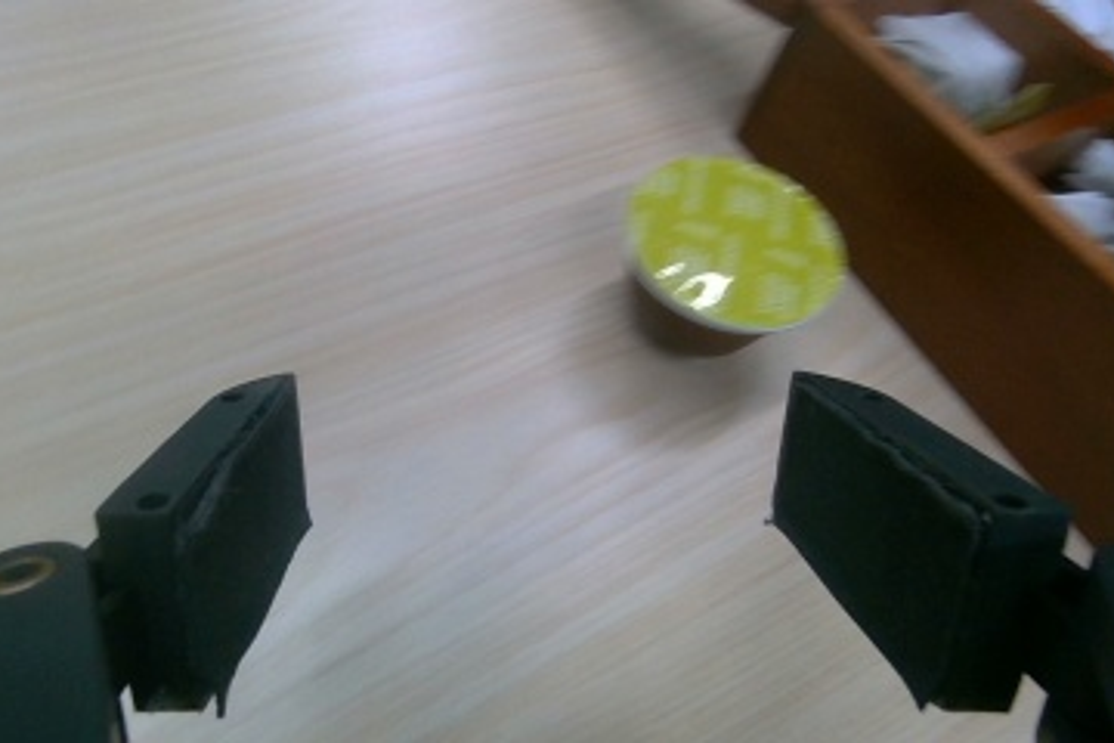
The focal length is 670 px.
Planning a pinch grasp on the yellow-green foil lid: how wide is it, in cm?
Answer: Looks like 5.2 centimeters.
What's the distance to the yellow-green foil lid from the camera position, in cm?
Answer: That's 16.1 centimeters.
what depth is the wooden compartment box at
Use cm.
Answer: That's 16.6 centimeters.
